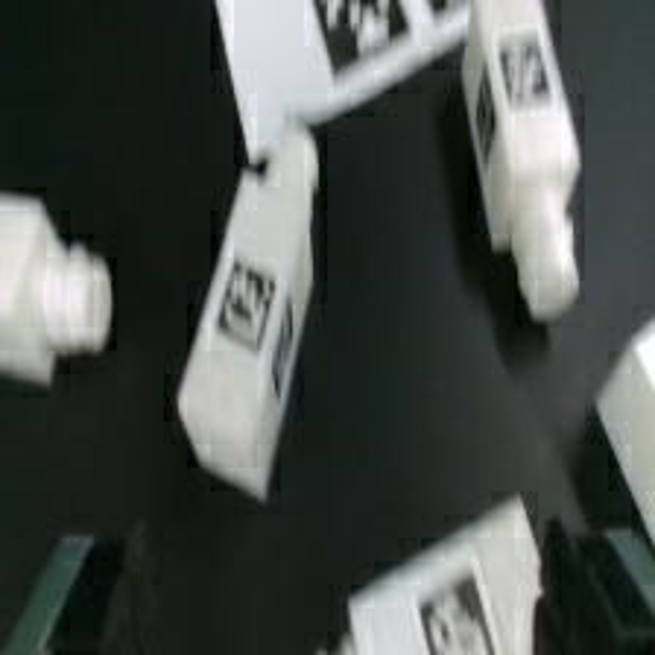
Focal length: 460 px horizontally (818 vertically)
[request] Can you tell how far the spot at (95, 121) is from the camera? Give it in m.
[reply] 0.254 metres.
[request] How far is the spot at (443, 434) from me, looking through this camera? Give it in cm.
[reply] That's 19.4 centimetres.
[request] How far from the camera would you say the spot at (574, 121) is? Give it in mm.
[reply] 237 millimetres from the camera.
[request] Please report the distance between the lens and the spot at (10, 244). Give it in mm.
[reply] Approximately 194 millimetres.
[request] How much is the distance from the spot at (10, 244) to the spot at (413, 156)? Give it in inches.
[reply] I get 7.3 inches.
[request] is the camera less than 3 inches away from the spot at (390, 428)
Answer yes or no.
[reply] no
